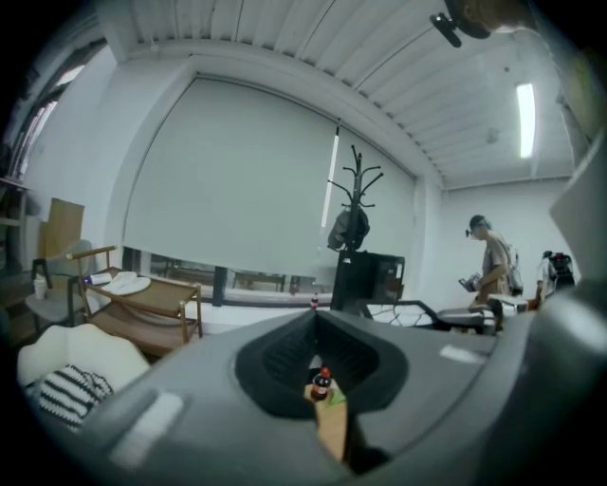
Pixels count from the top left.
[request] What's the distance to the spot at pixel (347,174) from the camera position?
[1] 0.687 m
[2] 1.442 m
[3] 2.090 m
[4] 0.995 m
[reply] [2]
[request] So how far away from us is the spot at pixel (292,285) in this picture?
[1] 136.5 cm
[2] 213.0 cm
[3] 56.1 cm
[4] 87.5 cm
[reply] [1]
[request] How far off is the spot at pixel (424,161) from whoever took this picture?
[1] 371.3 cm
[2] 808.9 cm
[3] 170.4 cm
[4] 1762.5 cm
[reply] [3]
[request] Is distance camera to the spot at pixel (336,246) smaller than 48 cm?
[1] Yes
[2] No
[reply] [2]
